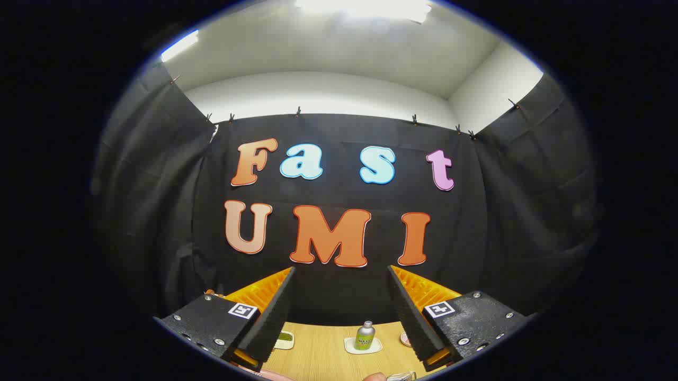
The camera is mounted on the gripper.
How far back from the lens is point (260, 145)? around 850mm
How far away does point (292, 168) sit from the point where this was shot? around 805mm
What is the direct line distance between point (383, 81) and point (374, 144)? around 1449mm
How far is point (383, 81) from me, looking through this camera? around 1541mm
Given 440mm, is point (374, 144) nearer the camera than that? no
I'd like the distance from the camera to point (260, 182). around 797mm
Point (417, 204) is how far from point (260, 182)? around 776mm
